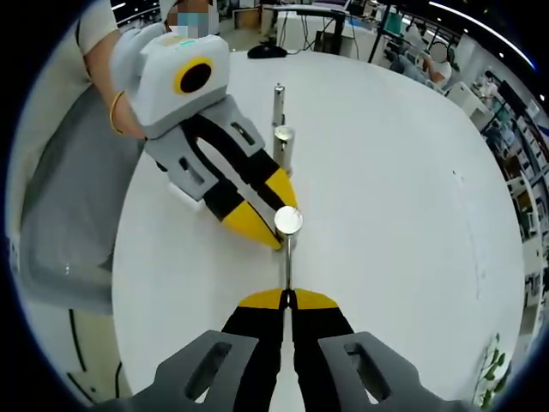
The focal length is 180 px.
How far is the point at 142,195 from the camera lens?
0.625ft

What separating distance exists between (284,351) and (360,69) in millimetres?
654

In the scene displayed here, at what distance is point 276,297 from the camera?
0.304 ft

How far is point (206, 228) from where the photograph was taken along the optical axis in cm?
18.0

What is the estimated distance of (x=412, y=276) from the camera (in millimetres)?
167

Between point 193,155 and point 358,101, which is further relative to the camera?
point 358,101

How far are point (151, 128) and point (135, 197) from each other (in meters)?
0.159

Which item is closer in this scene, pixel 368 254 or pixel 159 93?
pixel 159 93

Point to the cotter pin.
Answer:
(290, 257)

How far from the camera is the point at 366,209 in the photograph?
0.199 meters

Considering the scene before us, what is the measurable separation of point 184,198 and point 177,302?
11.8 centimetres

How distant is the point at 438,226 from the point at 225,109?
30.5cm

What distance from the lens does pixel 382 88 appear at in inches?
13.42

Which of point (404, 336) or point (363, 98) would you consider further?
point (363, 98)

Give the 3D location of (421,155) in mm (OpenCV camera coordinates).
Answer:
(251, -98, 249)

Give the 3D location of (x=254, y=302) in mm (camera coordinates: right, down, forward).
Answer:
(-15, 48, 84)

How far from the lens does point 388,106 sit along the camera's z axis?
30.2 centimetres

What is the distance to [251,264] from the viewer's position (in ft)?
0.553
